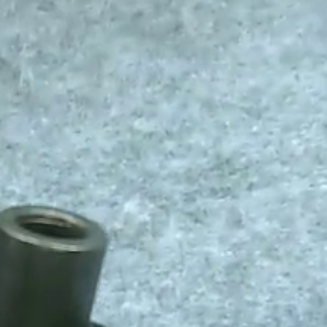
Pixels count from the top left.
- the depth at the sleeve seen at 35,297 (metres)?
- 0.104 metres
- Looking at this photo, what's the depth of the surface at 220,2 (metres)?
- 0.236 metres
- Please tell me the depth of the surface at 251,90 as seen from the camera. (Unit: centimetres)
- 22.4 centimetres
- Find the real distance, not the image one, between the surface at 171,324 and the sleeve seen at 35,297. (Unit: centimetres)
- 9.4 centimetres
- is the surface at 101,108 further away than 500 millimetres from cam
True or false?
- false
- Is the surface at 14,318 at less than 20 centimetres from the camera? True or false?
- true
